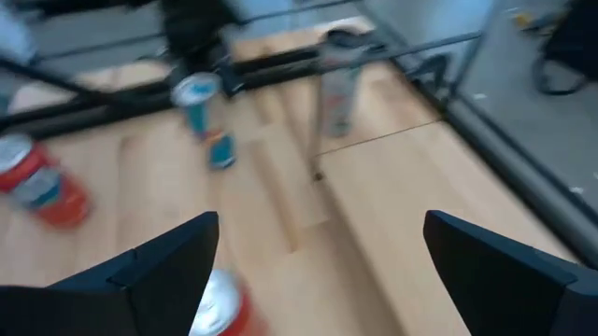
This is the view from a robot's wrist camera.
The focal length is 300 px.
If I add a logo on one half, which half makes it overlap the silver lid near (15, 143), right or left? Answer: Left
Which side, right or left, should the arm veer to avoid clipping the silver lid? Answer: Right
